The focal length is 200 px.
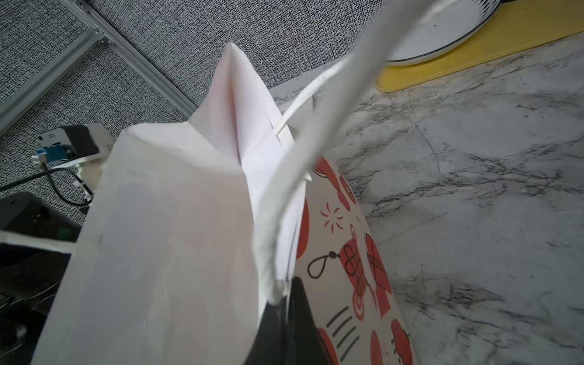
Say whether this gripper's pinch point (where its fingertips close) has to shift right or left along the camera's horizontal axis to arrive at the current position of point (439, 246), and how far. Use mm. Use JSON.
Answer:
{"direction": "right", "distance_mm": 183}

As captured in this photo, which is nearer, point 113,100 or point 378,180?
point 378,180

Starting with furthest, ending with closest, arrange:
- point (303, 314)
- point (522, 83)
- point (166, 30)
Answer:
point (166, 30) > point (522, 83) > point (303, 314)

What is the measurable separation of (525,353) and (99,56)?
1.02 metres

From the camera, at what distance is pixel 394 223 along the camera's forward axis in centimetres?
28.0

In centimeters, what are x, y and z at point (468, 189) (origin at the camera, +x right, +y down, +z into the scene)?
(22.9, 1.3, 25.3)

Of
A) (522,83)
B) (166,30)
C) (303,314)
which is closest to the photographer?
(303,314)

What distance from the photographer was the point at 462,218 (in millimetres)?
242

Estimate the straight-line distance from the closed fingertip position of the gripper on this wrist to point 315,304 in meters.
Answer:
0.03

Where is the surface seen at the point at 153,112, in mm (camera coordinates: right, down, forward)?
(-475, -218, 740)

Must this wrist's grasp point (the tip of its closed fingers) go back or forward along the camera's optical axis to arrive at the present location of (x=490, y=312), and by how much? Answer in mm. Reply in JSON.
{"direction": "forward", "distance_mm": 101}

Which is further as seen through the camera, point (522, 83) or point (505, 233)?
point (522, 83)

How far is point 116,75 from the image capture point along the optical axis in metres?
0.66

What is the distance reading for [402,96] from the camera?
1.227 feet

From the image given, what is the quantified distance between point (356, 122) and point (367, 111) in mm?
28

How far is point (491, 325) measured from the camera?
0.19m

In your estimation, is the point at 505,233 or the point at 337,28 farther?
the point at 337,28

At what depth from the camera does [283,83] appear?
0.66 m

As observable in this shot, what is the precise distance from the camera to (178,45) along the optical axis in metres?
0.65

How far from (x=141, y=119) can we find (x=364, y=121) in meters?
0.73

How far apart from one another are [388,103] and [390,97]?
0.047 feet

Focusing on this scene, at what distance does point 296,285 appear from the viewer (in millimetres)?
86

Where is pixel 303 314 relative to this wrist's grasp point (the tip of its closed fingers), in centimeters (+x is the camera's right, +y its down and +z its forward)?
(0.6, -0.5, -2.3)

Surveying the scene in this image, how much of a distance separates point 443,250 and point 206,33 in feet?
2.38

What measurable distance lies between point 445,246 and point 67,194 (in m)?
0.84

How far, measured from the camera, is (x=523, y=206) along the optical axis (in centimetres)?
21.9

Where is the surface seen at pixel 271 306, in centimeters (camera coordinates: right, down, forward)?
(-0.5, 4.5, 7.6)
